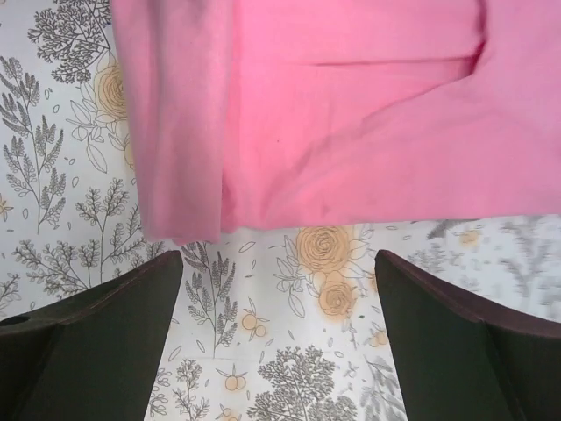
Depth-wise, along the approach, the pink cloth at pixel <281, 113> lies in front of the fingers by 126mm.
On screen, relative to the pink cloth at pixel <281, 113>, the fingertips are lower.
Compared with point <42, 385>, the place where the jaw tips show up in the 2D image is higher.
